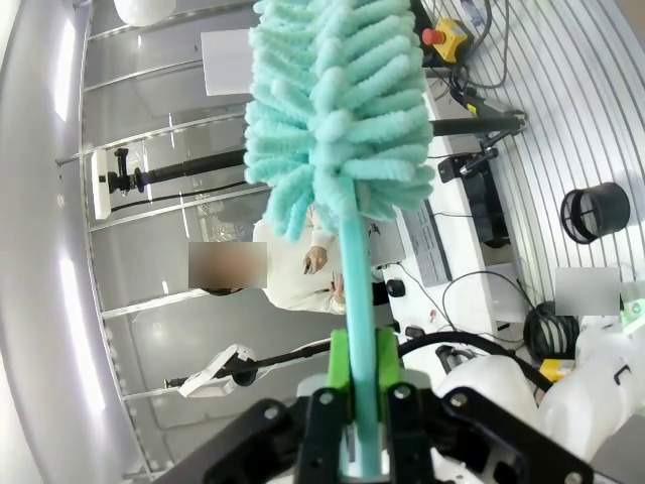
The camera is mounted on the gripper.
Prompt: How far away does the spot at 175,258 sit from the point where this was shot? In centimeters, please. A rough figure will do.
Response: 237

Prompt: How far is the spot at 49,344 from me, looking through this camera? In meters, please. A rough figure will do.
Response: 1.70

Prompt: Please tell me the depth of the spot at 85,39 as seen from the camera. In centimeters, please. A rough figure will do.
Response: 260

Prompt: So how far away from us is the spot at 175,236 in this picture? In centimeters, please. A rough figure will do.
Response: 240

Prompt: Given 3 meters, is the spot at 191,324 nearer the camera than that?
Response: Yes

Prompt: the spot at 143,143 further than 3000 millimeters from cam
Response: No

